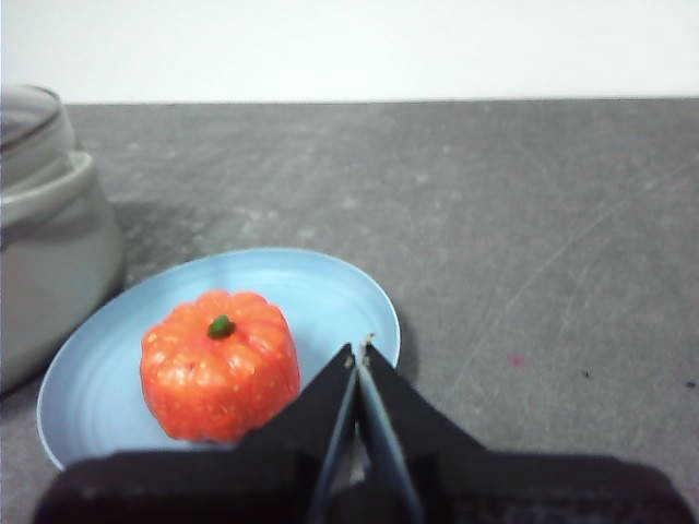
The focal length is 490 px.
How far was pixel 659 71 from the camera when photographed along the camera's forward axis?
651 mm

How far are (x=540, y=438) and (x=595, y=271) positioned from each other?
0.157 metres

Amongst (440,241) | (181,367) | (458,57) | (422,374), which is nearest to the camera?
(181,367)

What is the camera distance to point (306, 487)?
0.064 metres

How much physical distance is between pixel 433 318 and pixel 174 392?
6.70 inches

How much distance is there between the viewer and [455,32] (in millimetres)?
687

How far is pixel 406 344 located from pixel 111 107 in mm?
779

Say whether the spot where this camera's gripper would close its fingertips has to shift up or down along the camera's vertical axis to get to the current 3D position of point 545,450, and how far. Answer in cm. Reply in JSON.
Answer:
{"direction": "down", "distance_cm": 6.7}

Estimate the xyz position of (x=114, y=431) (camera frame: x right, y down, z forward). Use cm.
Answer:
(-13.2, 9.3, 26.7)

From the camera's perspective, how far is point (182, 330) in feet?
0.817

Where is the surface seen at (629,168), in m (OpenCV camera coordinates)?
(0.268, -0.091, 0.488)

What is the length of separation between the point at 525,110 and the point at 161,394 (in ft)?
1.958

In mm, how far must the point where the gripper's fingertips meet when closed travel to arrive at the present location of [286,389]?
128

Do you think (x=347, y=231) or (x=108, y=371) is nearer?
(x=108, y=371)

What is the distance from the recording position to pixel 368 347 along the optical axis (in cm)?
12.5

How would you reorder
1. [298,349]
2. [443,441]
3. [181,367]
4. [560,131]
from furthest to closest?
[560,131]
[298,349]
[181,367]
[443,441]

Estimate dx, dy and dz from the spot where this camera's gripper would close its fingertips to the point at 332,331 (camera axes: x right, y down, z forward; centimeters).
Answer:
(-1.7, 2.1, 18.8)

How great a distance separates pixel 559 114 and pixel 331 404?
0.643m

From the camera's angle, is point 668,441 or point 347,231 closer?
point 668,441

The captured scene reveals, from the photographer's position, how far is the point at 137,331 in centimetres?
33.1

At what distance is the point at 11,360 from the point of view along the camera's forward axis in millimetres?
277

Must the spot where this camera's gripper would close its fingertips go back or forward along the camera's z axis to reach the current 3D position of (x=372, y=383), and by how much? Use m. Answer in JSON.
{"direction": "back", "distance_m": 0.031}

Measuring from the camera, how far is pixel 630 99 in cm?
66.1

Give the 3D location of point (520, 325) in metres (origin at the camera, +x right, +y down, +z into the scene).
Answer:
(0.104, 0.042, 0.315)

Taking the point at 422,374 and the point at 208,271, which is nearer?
the point at 422,374

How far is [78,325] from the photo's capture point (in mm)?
310

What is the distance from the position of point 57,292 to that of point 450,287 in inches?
9.90
